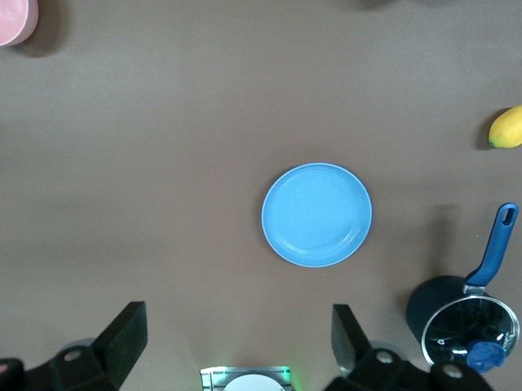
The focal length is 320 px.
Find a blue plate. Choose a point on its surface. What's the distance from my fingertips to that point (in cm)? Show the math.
Where the fingertips would meet: pixel (242, 311), depth ≈ 16.4 cm
Blue plate: pixel (316, 215), depth ≈ 58.6 cm
Ahead = object depth − fingertip depth = 58.6 − 16.4 = 42.2 cm
Right of the fingertips ≈ 10.9 cm
Down from the fingertips ≈ -2.5 cm
Total distance = √(ahead² + right² + down²) = √(42.2² + 10.9² + (-2.5)²) = 43.7 cm
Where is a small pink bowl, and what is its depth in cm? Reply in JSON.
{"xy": [19, 14], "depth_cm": 50.8}
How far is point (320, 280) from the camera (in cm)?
62.8
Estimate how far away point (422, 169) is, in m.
0.569
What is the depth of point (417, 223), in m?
0.595
